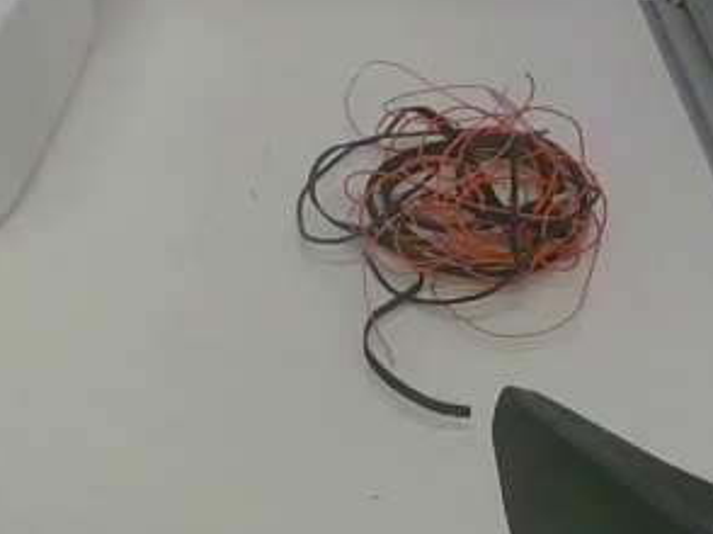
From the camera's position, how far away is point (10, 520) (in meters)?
0.472

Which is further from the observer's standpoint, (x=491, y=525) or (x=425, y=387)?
(x=425, y=387)

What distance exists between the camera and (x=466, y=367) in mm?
537

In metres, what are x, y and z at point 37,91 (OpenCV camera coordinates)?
(-0.222, -0.123, 0.639)

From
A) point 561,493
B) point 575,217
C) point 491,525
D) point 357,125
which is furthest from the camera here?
point 357,125

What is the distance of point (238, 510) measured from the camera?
0.474 metres

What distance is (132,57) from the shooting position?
76.5 centimetres

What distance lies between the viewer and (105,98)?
0.728 metres

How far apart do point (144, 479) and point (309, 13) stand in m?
0.449

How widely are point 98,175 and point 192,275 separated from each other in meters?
0.129

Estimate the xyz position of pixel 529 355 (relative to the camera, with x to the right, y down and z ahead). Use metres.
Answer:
(0.095, 0.050, 0.541)

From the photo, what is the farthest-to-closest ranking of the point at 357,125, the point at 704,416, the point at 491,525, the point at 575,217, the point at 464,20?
the point at 464,20
the point at 357,125
the point at 575,217
the point at 704,416
the point at 491,525

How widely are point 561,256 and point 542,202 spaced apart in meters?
0.036

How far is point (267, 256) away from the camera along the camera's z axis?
0.604m

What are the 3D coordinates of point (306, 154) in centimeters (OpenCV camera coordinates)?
(-3.6, -7.9, 67.2)

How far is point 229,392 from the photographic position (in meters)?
0.526

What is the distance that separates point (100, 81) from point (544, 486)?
67.9 cm

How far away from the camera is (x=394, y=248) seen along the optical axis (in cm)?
59.0

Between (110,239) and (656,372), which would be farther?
(110,239)

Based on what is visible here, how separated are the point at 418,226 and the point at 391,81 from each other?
0.174 m

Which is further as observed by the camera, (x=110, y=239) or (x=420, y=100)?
(x=420, y=100)

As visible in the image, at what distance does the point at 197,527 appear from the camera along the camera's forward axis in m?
0.468

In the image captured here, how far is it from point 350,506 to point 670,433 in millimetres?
168
